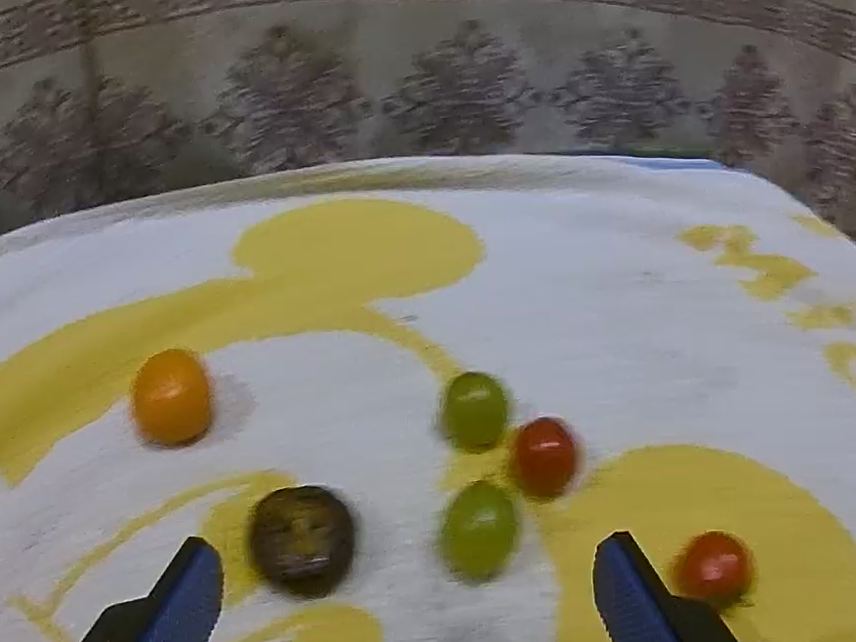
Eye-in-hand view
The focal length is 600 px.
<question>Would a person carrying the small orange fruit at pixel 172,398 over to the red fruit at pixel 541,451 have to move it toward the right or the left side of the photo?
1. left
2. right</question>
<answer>2. right</answer>
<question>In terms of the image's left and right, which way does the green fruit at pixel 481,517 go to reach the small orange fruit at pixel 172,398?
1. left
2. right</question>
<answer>1. left</answer>
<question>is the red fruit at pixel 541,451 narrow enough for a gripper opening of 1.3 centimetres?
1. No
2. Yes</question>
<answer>1. No</answer>
